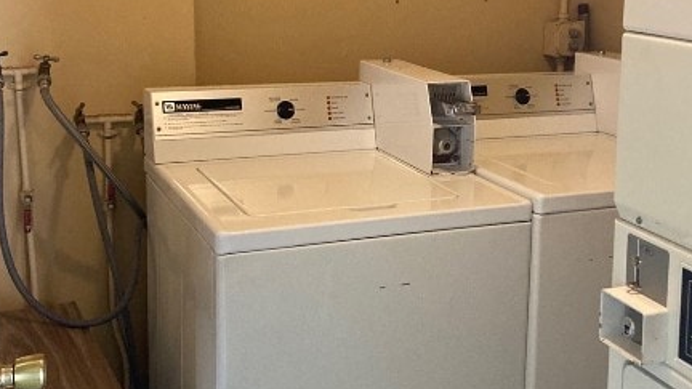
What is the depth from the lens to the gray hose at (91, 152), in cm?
216.0
